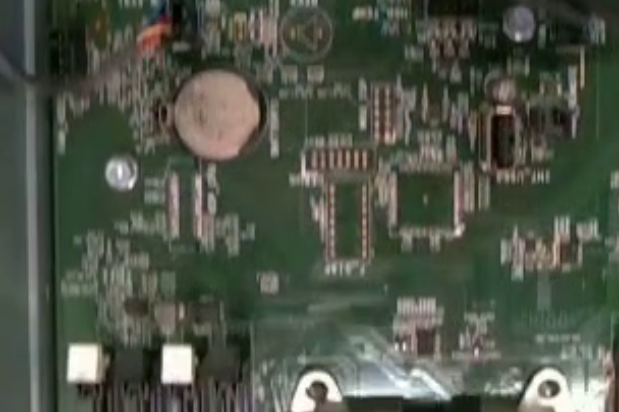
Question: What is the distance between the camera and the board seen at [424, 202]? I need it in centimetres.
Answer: 19.4 cm

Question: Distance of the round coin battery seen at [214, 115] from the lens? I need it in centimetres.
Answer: 18.6 cm

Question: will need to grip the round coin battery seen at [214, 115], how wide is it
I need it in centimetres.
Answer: 2.1 cm

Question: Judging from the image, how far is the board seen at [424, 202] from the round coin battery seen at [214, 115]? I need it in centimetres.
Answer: 5.3 cm

